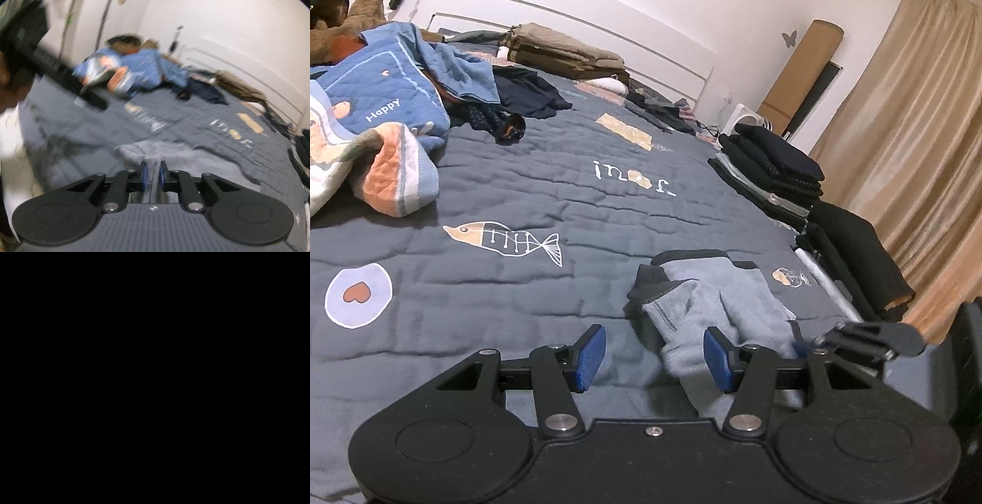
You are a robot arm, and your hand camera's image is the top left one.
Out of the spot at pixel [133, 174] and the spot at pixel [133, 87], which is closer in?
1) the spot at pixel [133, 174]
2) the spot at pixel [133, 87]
1
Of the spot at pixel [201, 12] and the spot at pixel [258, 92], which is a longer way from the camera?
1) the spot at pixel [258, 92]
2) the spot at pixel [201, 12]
2
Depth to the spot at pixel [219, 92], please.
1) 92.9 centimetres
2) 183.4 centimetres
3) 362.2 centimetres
1
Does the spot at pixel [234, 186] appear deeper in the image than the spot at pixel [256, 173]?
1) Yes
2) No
2
